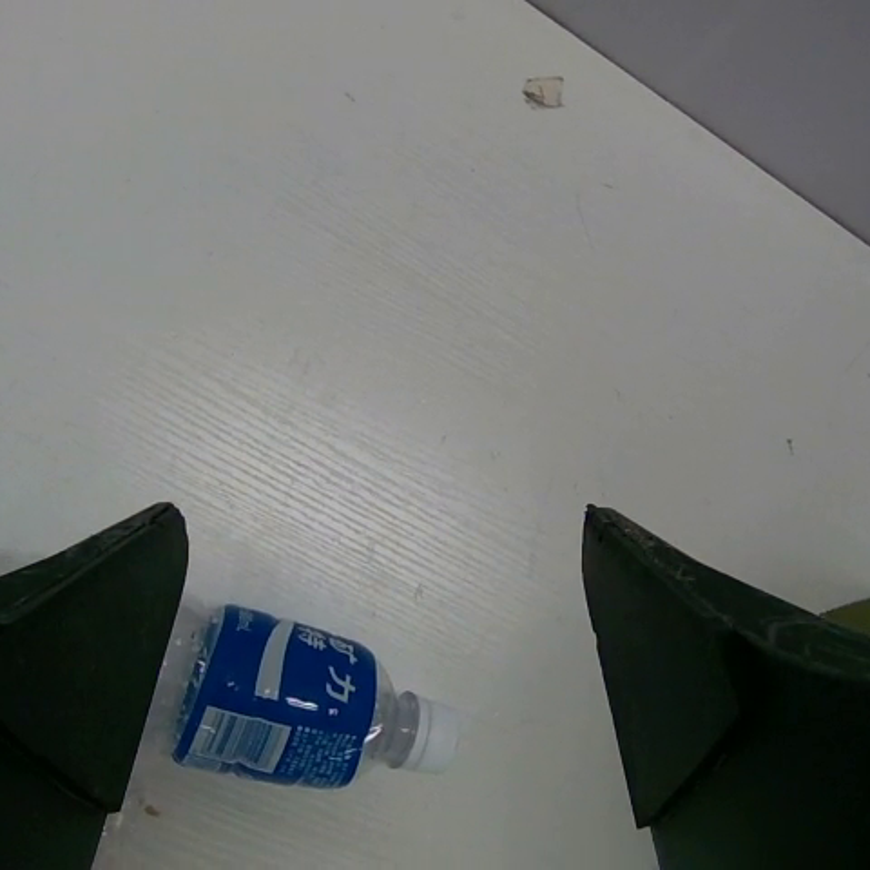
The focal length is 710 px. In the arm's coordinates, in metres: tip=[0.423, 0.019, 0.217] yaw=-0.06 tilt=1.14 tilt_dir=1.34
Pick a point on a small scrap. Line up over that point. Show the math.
Small scrap: pixel (542, 91)
Spot straight below the gripper: (253, 568)
Offset right in the picture ≈ 0.155 m
Offset up in the picture ≈ 0.287 m
Picture right, in the arm's axes = (cos(yaw), sin(yaw)) = (cos(-0.06), sin(-0.06)) = (0.998, -0.060)
Picture up, in the arm's axes = (-sin(yaw), cos(yaw)) = (0.060, 0.998)
Move = offset right · picture right + offset up · picture up = 0.155 · (0.998, -0.060) + 0.287 · (0.060, 0.998) = (0.172, 0.277) m
New position = tip + move = (0.423, 0.019) + (0.172, 0.277) = (0.595, 0.296) m
Distance to move = √(0.172² + 0.277²) = 0.326 m
Lined up before the move (within 0.02 m)? 0.326 ≥ 0.02, so no
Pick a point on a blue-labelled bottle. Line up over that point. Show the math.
Blue-labelled bottle: pixel (285, 704)
Spot straight below the gripper: (253, 568)
Offset right in the picture ≈ 0.006 m
Offset up in the picture ≈ -0.054 m
Picture right, in the arm's axes = (cos(yaw), sin(yaw)) = (cos(-0.06), sin(-0.06)) = (0.998, -0.060)
Picture up, in the arm's axes = (-sin(yaw), cos(yaw)) = (0.060, 0.998)
Move = offset right · picture right + offset up · picture up = 0.006 · (0.998, -0.060) + (-0.054) · (0.060, 0.998) = (0.003, -0.054) m
New position = tip + move = (0.423, 0.019) + (0.003, -0.054) = (0.426, -0.035) m
Distance to move = √(0.003² + (-0.054)²) = 0.054 m
Lined up before the move (within 0.02 m)? 0.054 ≥ 0.02, so no
